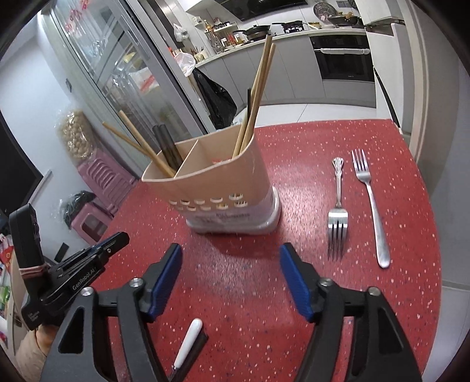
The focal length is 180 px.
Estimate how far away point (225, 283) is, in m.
0.222
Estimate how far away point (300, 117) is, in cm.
143.1
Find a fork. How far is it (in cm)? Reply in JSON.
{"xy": [337, 215], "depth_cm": 19.3}
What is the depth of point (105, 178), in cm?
123.2
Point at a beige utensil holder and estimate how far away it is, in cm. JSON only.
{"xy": [221, 194], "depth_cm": 19.8}
